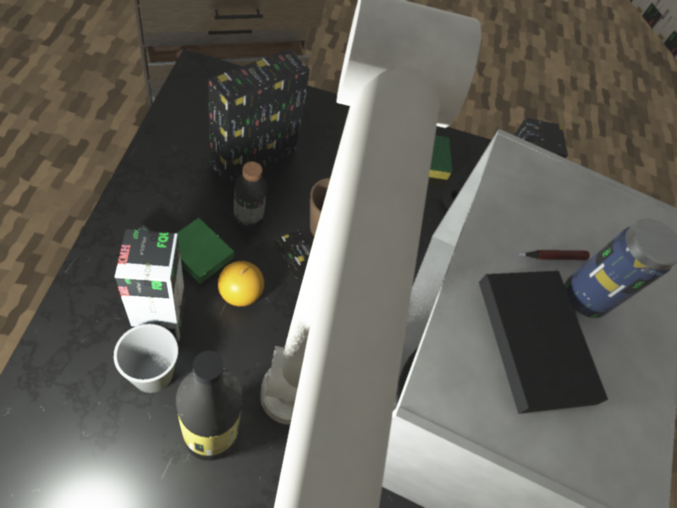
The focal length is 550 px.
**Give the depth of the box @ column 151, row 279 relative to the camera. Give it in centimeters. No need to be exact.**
~69 cm

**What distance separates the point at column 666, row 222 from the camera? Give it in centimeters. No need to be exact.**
~78 cm

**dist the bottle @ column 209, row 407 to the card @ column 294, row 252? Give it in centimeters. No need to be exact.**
~42 cm

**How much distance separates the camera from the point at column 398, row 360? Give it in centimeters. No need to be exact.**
~30 cm

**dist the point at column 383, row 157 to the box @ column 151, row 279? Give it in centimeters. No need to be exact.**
~46 cm

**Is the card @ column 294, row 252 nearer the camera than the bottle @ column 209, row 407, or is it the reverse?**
the bottle

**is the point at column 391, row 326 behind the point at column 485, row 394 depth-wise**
no

